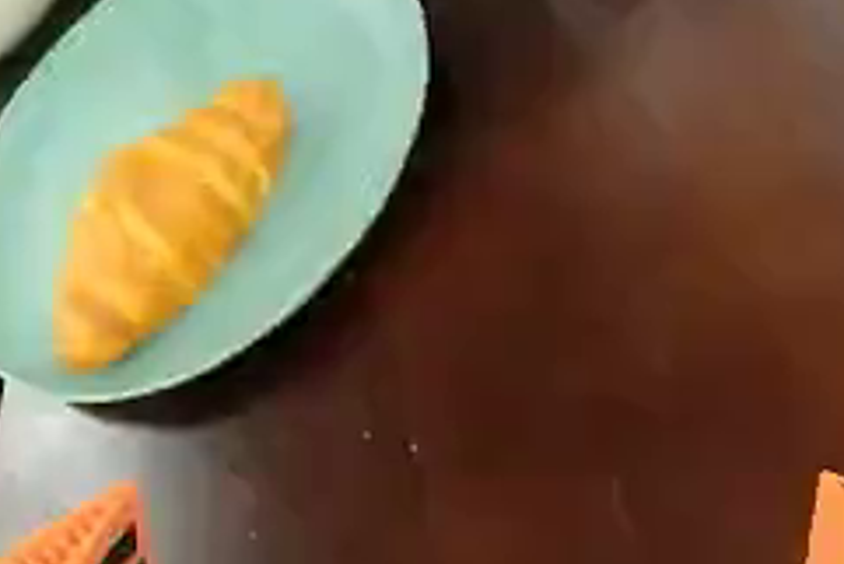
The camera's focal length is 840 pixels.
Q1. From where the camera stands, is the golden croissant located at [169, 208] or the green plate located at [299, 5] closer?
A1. the golden croissant

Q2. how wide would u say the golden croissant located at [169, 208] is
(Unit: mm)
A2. 59 millimeters

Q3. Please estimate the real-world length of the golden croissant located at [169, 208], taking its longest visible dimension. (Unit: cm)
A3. 14 centimeters

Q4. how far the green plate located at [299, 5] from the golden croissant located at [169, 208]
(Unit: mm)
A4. 130 millimeters

